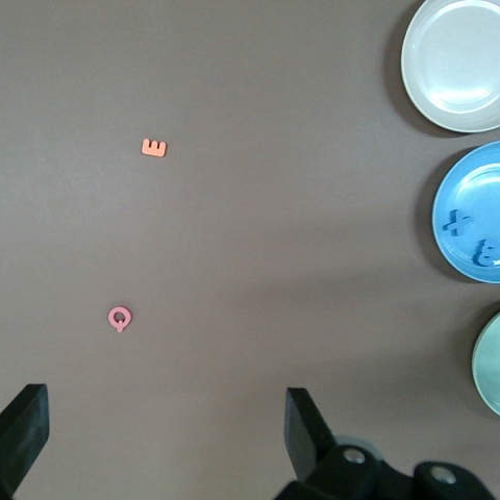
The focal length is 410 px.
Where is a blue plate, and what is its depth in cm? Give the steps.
Position in the image: (477, 208)
Edge pixels: (477, 148), (477, 279)
Span in pixels = 279 - 148 = 131 px
Actual span ≈ 18.3 cm
Distance from the camera = focal length × actual span / span in pixels = 410 × 18.3 / 131 = 57.3 cm
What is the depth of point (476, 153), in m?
0.543
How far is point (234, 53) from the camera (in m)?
0.555
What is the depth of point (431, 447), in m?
0.625
